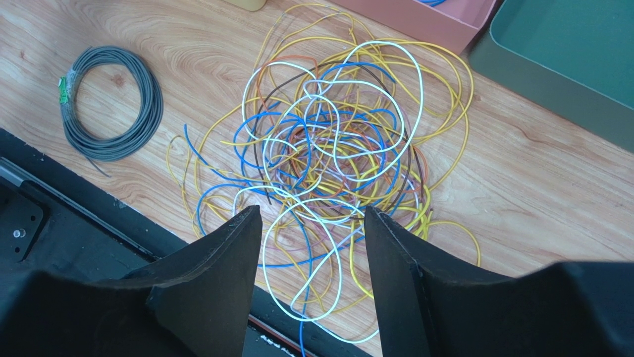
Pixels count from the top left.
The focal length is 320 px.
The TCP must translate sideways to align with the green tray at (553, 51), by 0.215 m right.
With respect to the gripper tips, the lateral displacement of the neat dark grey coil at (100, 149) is 0.229 m left.
